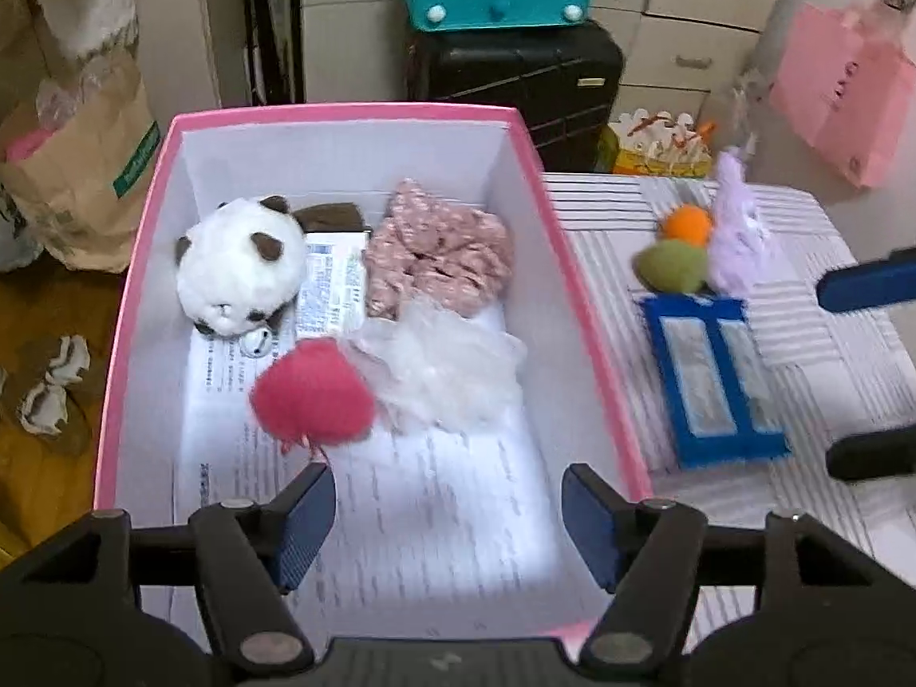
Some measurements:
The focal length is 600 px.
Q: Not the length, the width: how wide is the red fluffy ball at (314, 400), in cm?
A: 5.6 cm wide.
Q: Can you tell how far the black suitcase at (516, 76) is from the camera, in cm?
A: I'd estimate 85.2 cm.
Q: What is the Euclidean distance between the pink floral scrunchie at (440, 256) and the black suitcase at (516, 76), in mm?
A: It comes to 629 mm.
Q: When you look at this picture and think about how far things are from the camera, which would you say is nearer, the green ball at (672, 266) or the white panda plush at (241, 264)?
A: The white panda plush, it seems.
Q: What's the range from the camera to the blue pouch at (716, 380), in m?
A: Close to 0.346 m.
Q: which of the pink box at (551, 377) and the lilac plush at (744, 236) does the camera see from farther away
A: The lilac plush sits farther back.
